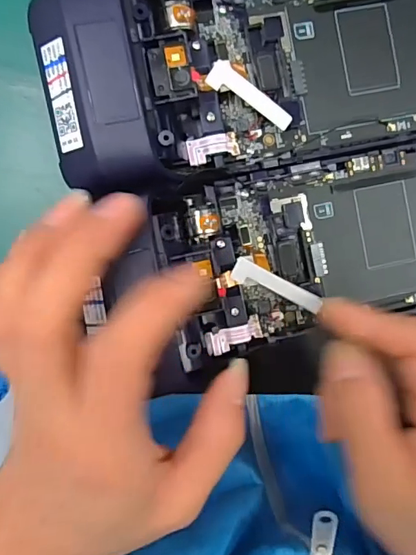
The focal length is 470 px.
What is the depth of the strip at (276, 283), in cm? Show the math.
Opposite edges: (233, 266), (320, 310)
Actual size ≈ 4.1 cm
Size in pixels = √((320 - 233)² + (310 - 266)²) = 97 px
Depth = focal length × actual size / size in pixels = 470 × 4.1 / 97 = 19.9 cm
